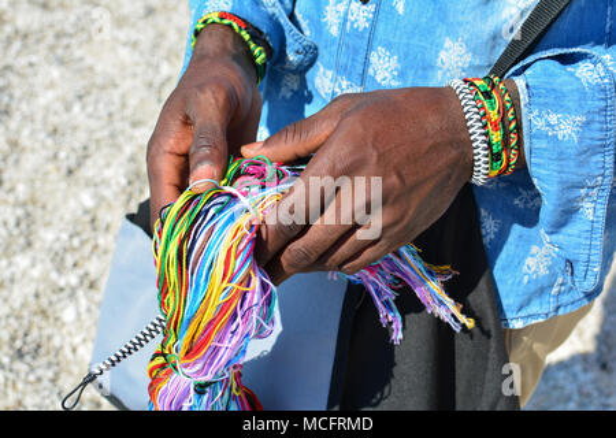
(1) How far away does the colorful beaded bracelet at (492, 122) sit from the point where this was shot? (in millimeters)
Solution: 513
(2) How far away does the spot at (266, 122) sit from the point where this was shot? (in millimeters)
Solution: 684
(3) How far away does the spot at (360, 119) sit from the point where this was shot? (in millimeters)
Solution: 493
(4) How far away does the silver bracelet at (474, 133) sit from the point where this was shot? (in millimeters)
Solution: 513
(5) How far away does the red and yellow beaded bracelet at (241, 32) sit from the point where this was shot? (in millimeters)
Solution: 616
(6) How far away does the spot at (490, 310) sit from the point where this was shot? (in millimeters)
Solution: 586
